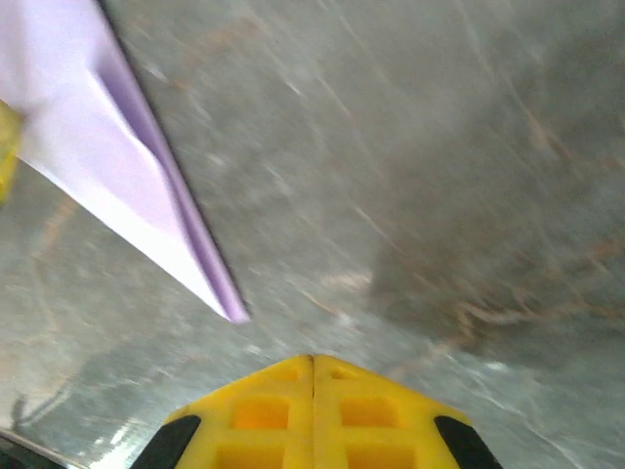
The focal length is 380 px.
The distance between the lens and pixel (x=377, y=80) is 81 mm.
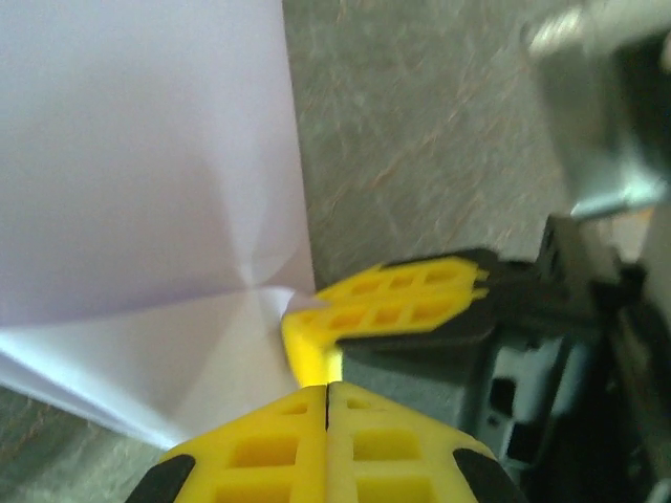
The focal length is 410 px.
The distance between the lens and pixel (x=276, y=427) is 72 mm.
